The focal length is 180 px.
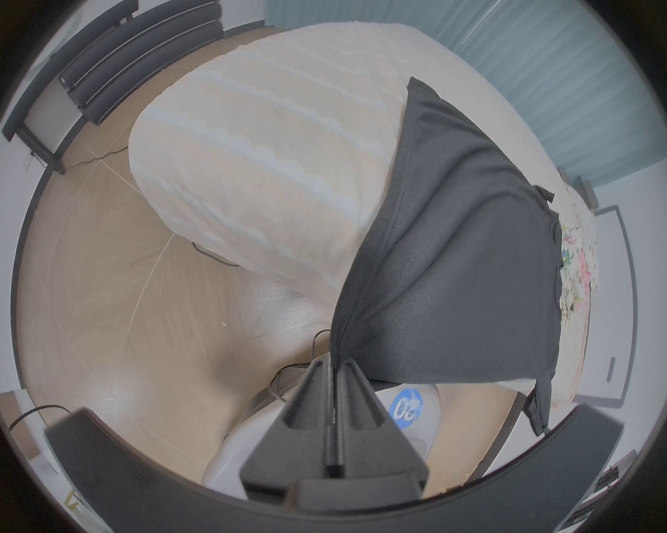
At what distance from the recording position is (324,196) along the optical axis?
148 mm

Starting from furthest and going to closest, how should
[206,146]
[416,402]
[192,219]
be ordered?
[416,402]
[192,219]
[206,146]

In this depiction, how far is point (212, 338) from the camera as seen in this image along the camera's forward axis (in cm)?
47.5

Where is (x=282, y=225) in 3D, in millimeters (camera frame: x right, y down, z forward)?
(-43, -35, 152)

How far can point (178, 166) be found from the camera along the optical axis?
5.16 inches

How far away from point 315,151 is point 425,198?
0.374ft

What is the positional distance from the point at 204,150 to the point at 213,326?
0.522 m

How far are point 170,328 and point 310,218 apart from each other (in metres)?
0.628

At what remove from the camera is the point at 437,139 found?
0.558 feet

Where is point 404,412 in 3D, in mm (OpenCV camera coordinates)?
(152, 310, 302)

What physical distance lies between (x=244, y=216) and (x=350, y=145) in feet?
0.404

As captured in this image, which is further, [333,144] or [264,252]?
[264,252]

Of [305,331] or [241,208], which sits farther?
[305,331]

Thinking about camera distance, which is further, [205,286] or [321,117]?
[205,286]

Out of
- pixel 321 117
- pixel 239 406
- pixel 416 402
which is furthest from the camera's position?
pixel 239 406

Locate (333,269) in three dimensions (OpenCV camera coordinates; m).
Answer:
(0.001, 0.003, 0.168)

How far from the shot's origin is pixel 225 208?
152 mm

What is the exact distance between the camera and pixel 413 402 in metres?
0.318

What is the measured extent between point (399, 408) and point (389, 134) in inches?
18.59

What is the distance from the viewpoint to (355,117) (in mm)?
169

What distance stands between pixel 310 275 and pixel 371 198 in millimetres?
99

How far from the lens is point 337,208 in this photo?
0.492 feet

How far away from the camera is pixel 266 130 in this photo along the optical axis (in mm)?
141
